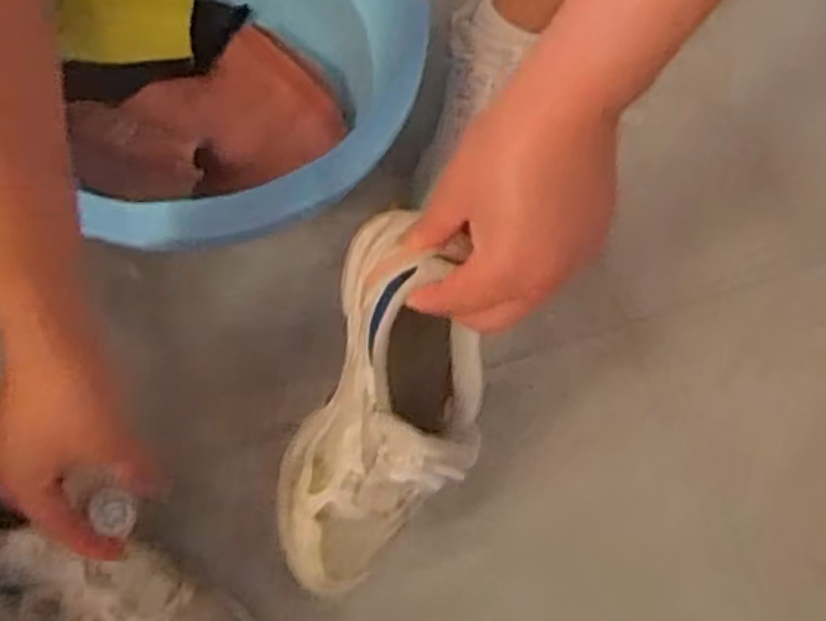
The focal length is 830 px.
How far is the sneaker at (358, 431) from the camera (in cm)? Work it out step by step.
Edge pixels: (448, 243), (335, 595)
Physical size across the line of sight: about 21.1 cm
Apparent size = sqrt((448 - 335)^2 + (595 - 243)^2) = 370 px
Depth = focal length * physical size / apparent size = 830 * 21.1 / 370 = 47.3 cm
